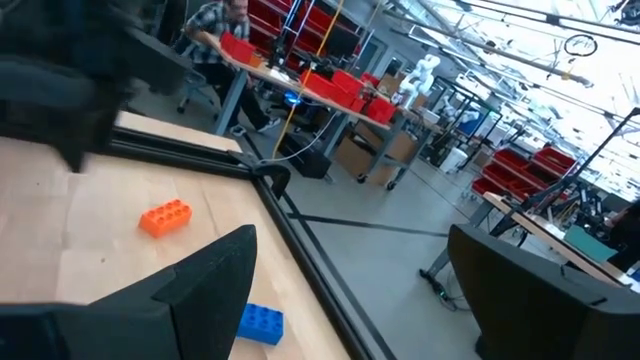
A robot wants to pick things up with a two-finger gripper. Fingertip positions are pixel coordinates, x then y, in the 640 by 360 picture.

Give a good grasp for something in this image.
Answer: [[157, 200], [181, 240]]

